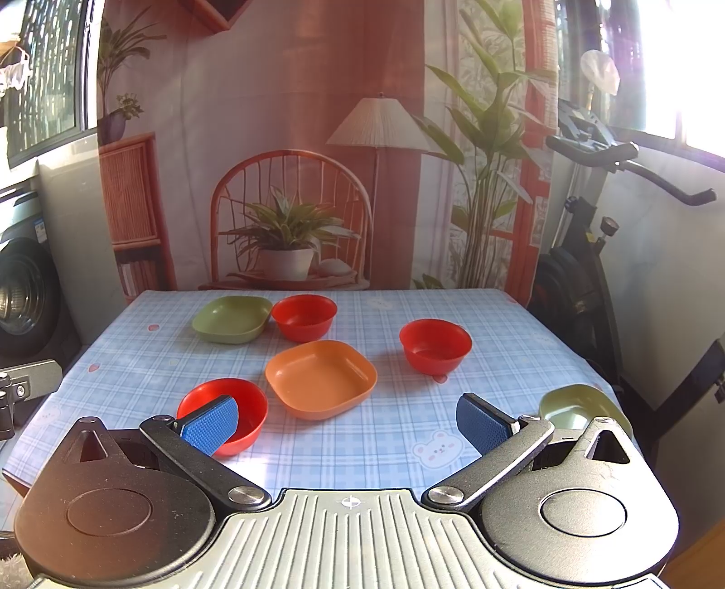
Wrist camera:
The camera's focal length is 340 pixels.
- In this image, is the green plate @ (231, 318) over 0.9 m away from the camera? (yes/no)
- no
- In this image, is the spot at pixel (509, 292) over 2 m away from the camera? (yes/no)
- no
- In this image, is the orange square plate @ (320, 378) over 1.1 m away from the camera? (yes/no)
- no
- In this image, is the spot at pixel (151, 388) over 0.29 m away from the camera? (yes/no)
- yes
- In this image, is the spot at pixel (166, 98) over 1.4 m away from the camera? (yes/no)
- no
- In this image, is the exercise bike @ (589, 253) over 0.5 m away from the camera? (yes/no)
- yes
